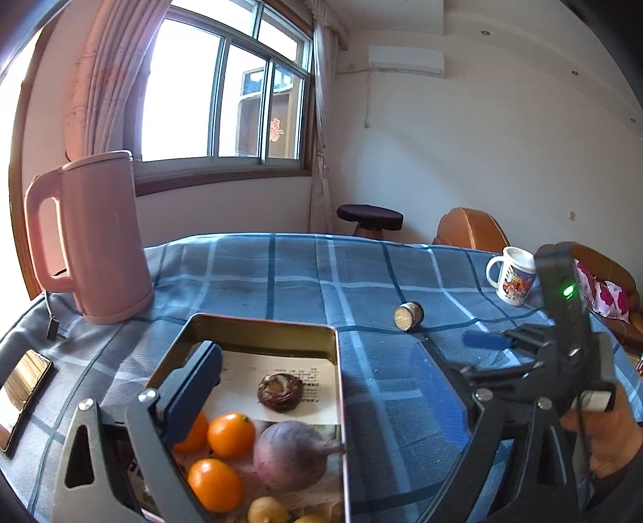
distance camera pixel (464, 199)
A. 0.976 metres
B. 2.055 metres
B
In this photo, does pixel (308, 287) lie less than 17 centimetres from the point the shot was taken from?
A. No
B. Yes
A
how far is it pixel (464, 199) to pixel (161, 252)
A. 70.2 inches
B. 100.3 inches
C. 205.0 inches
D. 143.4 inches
B
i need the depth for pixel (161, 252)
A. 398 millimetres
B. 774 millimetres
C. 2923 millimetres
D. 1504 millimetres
A
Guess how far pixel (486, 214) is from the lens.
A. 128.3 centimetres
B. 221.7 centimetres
A
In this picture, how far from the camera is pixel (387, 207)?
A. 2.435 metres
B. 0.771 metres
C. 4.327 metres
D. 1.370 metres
A
